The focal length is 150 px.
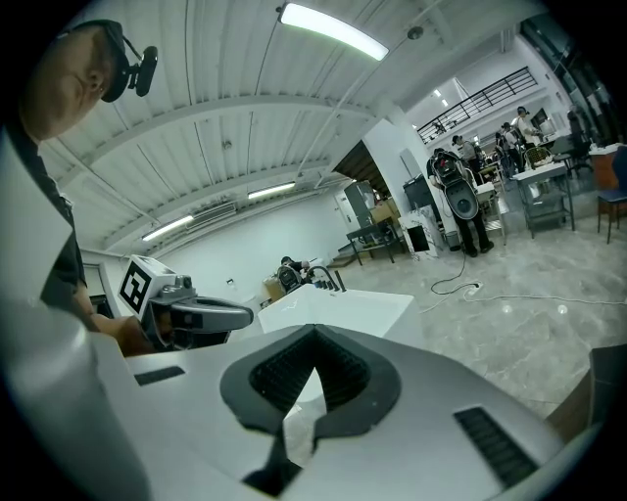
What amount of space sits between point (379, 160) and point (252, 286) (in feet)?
14.146

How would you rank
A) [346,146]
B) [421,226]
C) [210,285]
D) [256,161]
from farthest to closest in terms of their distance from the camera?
[210,285] → [346,146] → [256,161] → [421,226]

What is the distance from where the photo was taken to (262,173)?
8.985 ft

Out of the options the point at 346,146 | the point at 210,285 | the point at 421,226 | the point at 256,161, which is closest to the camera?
the point at 421,226

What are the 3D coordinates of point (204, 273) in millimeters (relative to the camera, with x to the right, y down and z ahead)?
(-2962, 572, 3382)

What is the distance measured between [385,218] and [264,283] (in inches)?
122.57

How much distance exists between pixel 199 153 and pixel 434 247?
365.4 centimetres

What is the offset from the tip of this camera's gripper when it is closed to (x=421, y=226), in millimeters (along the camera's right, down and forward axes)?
(1594, -436, 1820)

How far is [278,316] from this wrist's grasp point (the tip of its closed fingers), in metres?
1.564

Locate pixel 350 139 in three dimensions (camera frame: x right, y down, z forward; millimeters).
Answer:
(705, -2302, 2555)

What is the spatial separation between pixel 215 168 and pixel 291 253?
9.461 ft

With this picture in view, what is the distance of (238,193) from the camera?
121.22 inches

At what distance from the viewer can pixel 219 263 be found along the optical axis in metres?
3.565

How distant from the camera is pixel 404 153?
115.99 inches

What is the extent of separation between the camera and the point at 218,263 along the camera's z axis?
3.556 metres

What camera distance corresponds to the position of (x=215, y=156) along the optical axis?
173.9 cm

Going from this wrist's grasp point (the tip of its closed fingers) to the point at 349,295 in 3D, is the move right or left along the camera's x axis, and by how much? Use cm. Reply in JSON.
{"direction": "right", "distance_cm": 26.2}

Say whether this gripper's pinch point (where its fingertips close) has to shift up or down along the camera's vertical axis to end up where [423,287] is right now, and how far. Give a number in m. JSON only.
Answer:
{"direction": "down", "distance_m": 0.365}

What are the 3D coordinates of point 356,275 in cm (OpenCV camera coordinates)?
(84.5, 49.0, 301.2)

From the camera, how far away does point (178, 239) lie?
3.013m

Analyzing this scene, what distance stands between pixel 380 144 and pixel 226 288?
5.187m

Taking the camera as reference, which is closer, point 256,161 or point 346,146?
point 256,161

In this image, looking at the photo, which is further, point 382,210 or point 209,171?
point 382,210

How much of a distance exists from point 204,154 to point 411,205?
3644 mm

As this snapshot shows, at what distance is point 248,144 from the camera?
6.169 feet

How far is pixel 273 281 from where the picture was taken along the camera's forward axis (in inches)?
133.18

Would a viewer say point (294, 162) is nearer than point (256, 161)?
No
